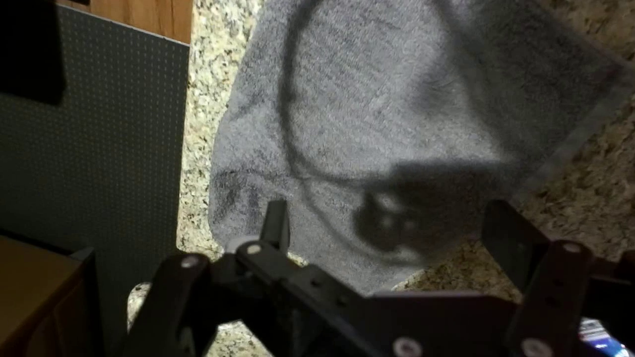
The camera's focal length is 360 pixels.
Could you estimate how far the speckled granite counter at pixel 203,114 is from the camera? Answer: Estimated at 16.0 inches.
Distance of the grey towel at pixel 377,99 from the lens? Answer: Maybe 14.3 inches.
Depth of pixel 450,150 from the viewer? Answer: I'd estimate 14.8 inches.
Is it more than 7 inches from the camera to pixel 603,205? Answer: Yes
Please determine how far apart the speckled granite counter at pixel 203,114 and the grey towel at pixel 377,99 are. Answer: 7.6 inches or so.
Pixel 591,201 — depth? Answer: 15.2 inches, roughly.
Guess how far pixel 215,213 is from the lens. Answer: Pixel 215,213 sits about 18.5 inches away.
Depth check: is pixel 487,42 in front of pixel 38,111 from the camera's point of view? Answer: Yes
